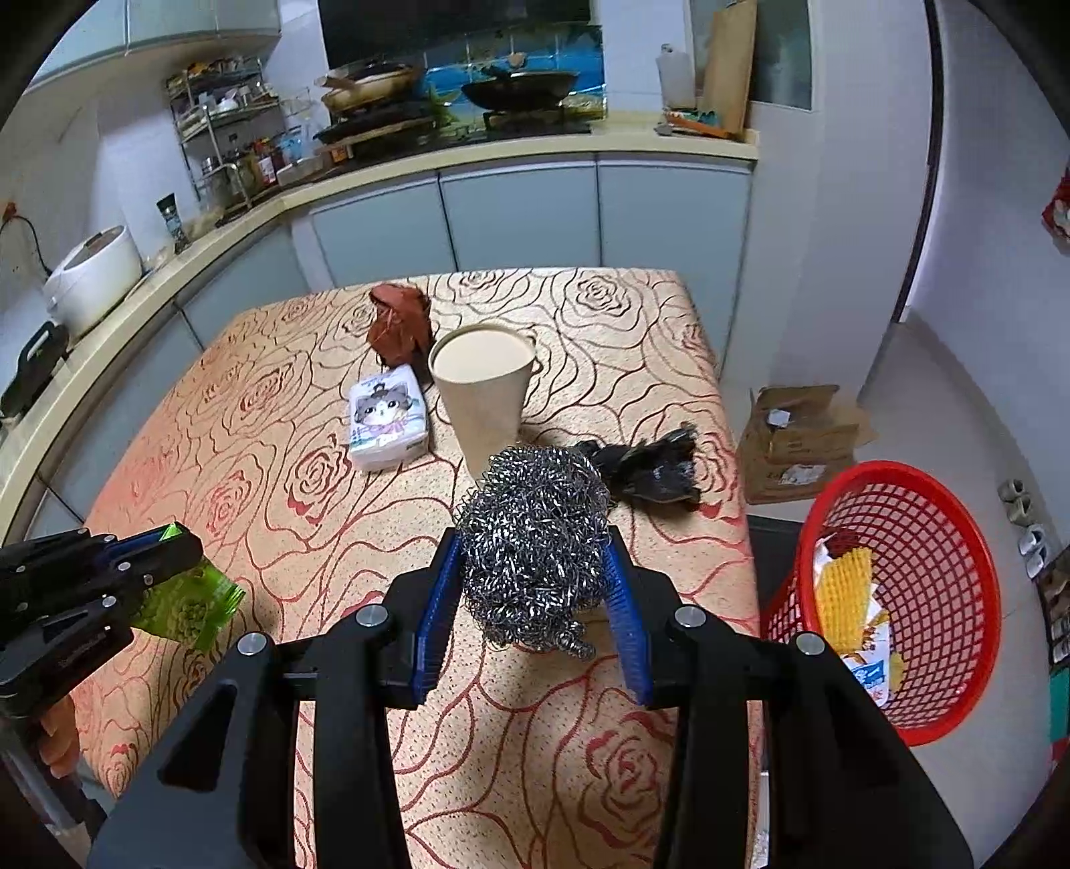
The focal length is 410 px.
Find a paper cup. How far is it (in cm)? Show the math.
Pixel: (485, 363)
Edge pixels: (447, 412), (529, 380)
Size in the image = sqrt((529 - 447)^2 + (412 - 380)^2) = 88 px
True size: about 4.4 cm
Depth = focal length * true size / size in the image = 410 * 4.4 / 88 = 20.5 cm
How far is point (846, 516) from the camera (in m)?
0.247
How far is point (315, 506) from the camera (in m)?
0.252
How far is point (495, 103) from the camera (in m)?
0.810
